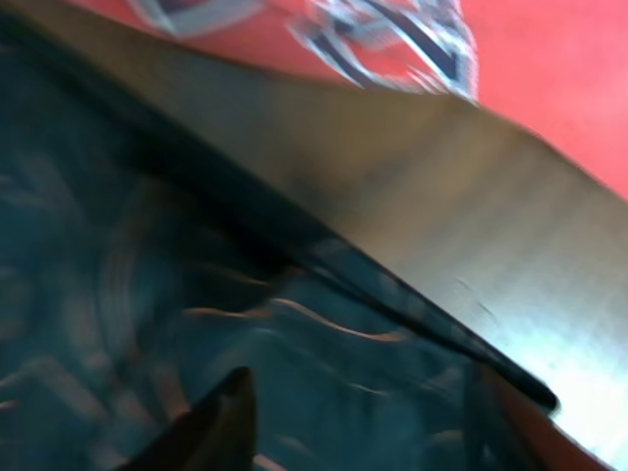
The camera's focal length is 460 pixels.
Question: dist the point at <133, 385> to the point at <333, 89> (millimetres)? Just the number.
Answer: 129

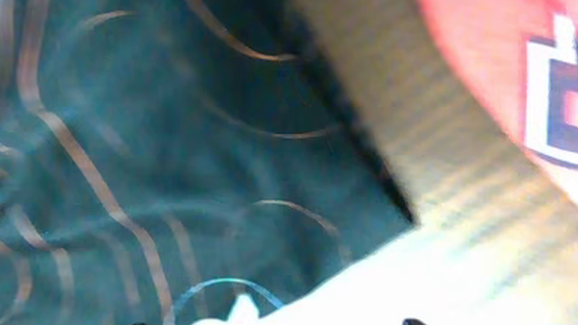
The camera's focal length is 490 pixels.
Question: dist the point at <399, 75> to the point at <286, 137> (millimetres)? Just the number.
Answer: 38

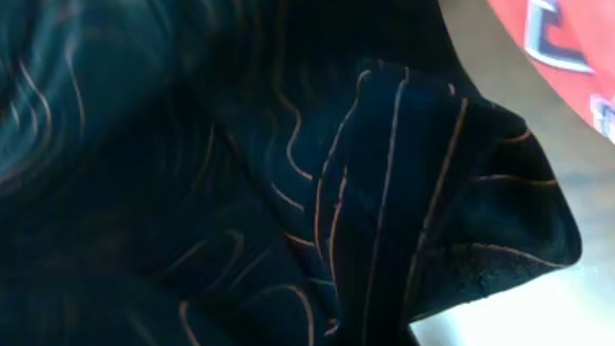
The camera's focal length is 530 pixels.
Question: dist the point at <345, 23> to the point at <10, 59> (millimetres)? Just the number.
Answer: 180

